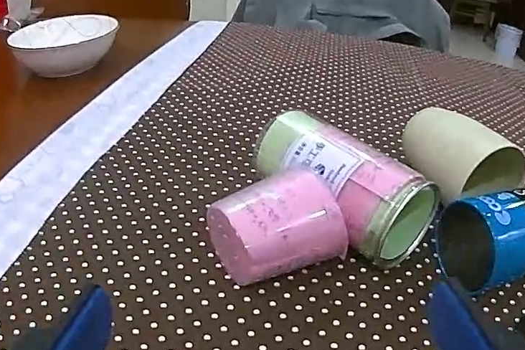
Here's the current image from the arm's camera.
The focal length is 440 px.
How wide is the pink cup located at 283,224, for grasping purposes? 0.058 m
Give an estimate of the overall length of the pink cup located at 283,224. 0.082 m
The pink cup located at 283,224 or the white bowl: which one is farther away from the camera? the white bowl
What's the spatial distance between the pink cup located at 283,224 and the blue-and-black can located at 494,237? 0.130 m
What is the distance between the camera and the beige cup located at 462,155? 0.317 m
